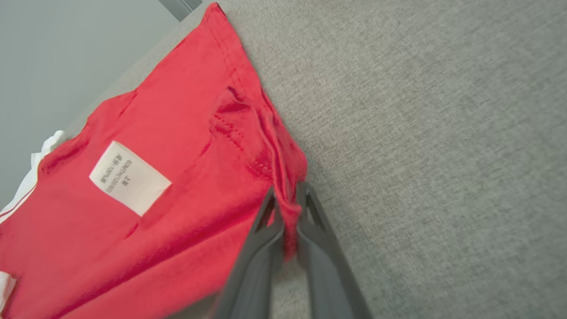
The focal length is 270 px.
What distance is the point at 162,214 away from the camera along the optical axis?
157mm

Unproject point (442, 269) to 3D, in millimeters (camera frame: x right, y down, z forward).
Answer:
(57, 39, 95)

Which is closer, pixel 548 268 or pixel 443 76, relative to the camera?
pixel 548 268

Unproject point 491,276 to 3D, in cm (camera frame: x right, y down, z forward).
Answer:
(7.0, 3.9, 8.9)

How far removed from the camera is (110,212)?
19.8 centimetres

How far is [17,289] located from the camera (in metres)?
0.226

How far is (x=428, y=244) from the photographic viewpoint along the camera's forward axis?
10.0cm

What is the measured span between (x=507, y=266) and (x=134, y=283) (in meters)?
0.161

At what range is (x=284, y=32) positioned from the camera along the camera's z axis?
0.194 meters

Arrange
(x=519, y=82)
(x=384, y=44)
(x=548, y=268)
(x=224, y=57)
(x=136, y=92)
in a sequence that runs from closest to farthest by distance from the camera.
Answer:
(x=548, y=268), (x=519, y=82), (x=384, y=44), (x=224, y=57), (x=136, y=92)

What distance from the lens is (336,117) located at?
0.140m

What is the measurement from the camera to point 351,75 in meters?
0.147

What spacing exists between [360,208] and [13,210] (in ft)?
1.346

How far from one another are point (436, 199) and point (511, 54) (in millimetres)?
69

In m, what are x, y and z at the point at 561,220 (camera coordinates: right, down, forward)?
(0.090, 0.020, 0.085)

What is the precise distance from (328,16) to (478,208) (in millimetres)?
142

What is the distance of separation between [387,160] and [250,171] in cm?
6.5

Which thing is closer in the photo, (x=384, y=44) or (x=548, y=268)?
(x=548, y=268)

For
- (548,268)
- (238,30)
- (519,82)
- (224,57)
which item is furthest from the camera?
(238,30)

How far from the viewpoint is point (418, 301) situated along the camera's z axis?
9.5cm

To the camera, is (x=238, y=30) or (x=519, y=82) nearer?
(x=519, y=82)

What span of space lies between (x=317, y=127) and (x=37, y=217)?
305 millimetres

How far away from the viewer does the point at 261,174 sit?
0.134 m
